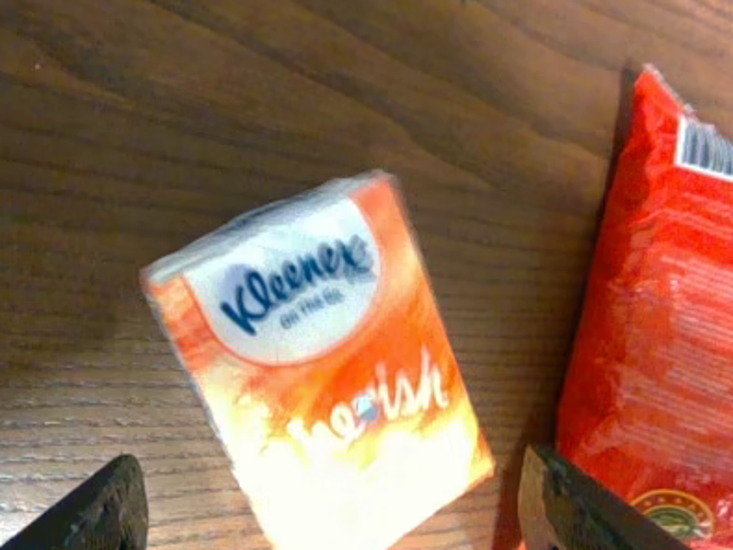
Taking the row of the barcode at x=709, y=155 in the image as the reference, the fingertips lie below it.
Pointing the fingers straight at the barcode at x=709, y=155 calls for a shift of 11.6cm to the right and 3.1cm up.
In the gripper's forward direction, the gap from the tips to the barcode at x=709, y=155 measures 11.0cm.
